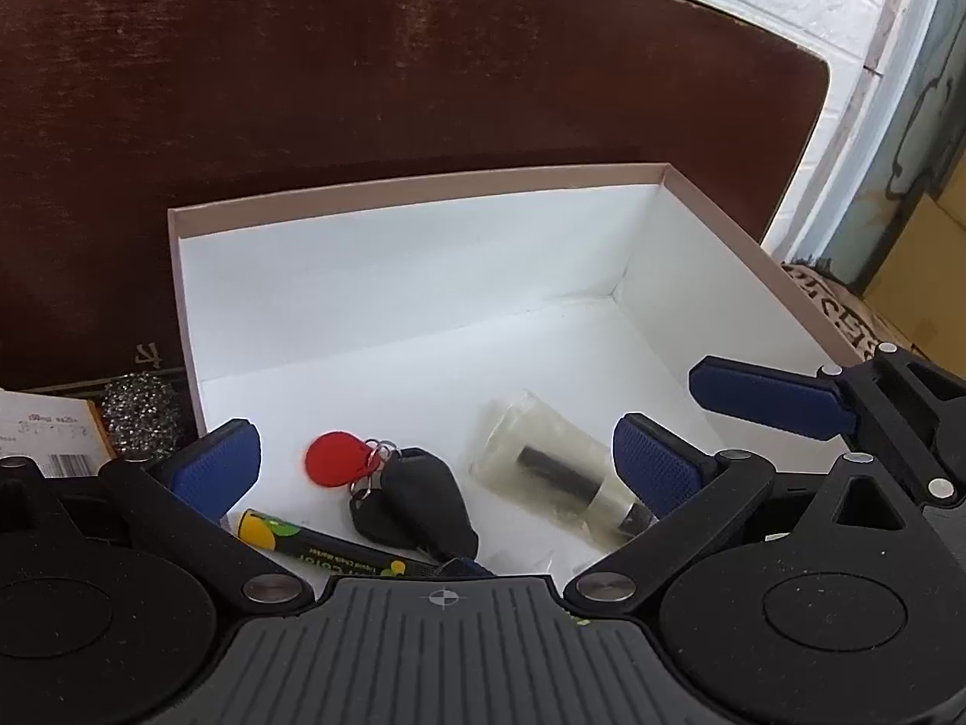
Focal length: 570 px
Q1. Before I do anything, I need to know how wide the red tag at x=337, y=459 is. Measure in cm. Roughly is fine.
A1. About 4 cm.

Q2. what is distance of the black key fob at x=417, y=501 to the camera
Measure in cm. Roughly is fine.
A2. I'd estimate 26 cm.

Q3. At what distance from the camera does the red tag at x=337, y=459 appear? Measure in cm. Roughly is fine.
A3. That's 28 cm.

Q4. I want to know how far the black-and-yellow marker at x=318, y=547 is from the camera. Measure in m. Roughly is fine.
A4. Approximately 0.24 m.

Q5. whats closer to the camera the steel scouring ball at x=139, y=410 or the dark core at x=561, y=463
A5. Looks like the steel scouring ball.

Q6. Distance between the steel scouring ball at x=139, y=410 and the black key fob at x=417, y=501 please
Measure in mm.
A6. Roughly 142 mm in a straight line.

